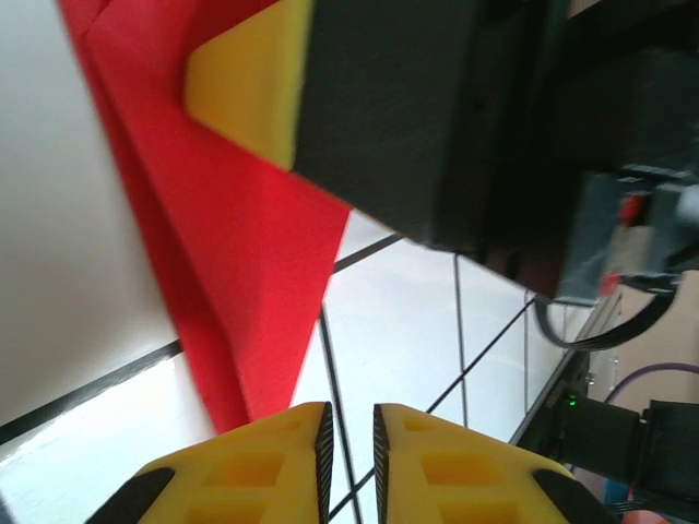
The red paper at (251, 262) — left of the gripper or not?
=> Yes
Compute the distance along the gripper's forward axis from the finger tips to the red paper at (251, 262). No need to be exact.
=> Around 2 in
